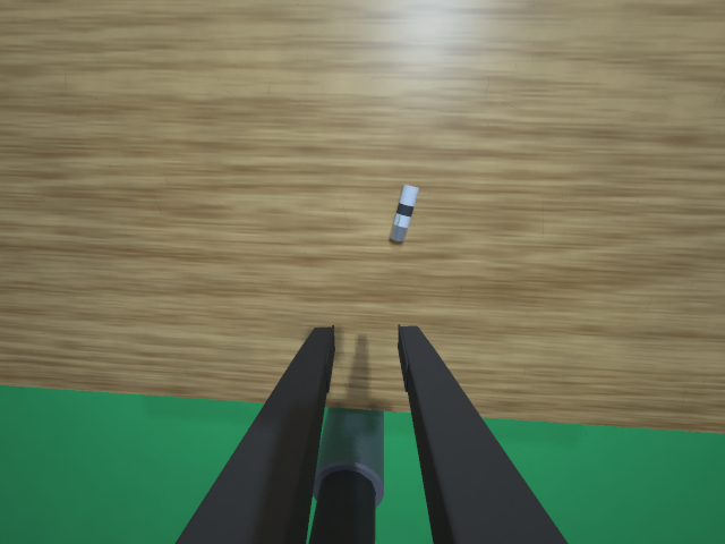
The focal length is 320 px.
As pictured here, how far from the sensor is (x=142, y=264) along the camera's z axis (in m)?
0.332

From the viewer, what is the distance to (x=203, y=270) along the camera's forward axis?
33.0 cm

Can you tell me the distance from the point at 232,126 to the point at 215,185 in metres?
0.056

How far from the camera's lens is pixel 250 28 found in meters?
0.262

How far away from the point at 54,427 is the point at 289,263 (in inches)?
83.78

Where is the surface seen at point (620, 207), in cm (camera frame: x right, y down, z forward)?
(23.2, -5.8, 28.7)

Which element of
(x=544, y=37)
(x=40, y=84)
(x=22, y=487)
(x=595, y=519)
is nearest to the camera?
(x=544, y=37)

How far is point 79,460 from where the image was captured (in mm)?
1679

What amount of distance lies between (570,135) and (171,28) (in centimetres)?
34.6

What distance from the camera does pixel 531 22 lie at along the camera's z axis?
0.249m

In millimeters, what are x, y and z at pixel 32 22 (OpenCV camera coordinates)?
(-279, -211, 270)

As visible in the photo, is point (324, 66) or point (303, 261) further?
point (303, 261)

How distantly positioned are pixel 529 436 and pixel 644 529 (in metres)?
0.841

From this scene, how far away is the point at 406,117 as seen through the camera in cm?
27.5

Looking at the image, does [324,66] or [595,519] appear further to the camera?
[595,519]

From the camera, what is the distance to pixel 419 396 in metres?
0.089

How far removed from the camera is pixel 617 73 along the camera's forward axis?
25.6cm
